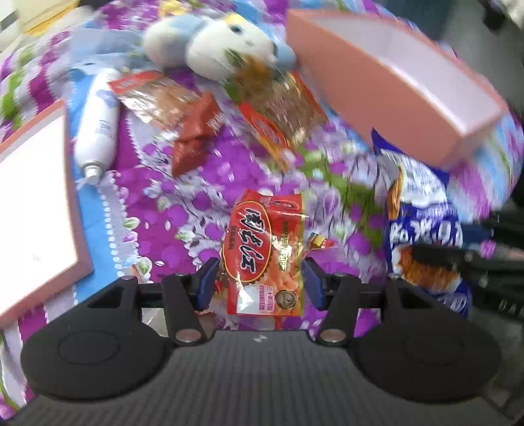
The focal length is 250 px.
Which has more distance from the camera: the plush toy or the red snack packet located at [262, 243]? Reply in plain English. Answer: Farther: the plush toy
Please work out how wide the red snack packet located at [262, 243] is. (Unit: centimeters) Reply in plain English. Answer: About 4.7 cm across.
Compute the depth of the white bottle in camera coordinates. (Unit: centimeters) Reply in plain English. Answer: About 24.0 cm.
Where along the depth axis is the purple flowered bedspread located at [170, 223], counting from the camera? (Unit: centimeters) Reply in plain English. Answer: The camera is 24.0 cm from the purple flowered bedspread.
